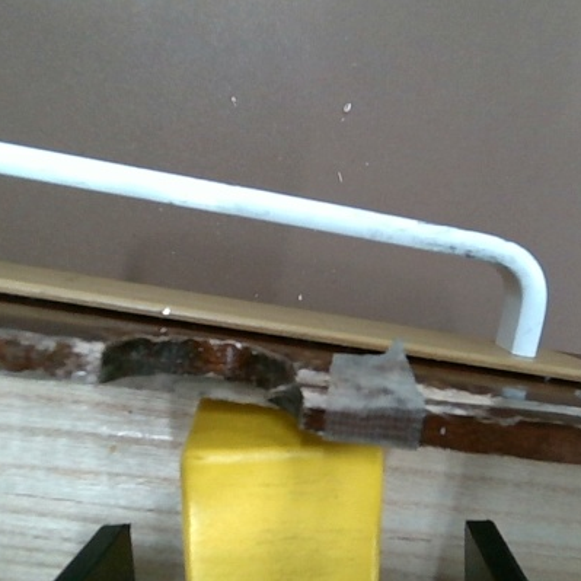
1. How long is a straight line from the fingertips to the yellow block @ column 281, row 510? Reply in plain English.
About 40 mm from the yellow block @ column 281, row 510.
